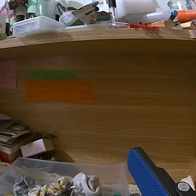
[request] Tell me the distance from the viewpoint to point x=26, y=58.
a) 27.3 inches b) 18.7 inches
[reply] b
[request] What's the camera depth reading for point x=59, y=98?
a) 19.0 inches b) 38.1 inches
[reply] a
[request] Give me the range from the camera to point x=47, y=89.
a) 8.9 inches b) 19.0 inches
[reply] b
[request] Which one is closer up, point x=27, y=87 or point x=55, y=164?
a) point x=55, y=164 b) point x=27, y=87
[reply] a
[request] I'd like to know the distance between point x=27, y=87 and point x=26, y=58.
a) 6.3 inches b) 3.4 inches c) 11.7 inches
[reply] b
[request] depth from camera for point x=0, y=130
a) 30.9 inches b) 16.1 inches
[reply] b
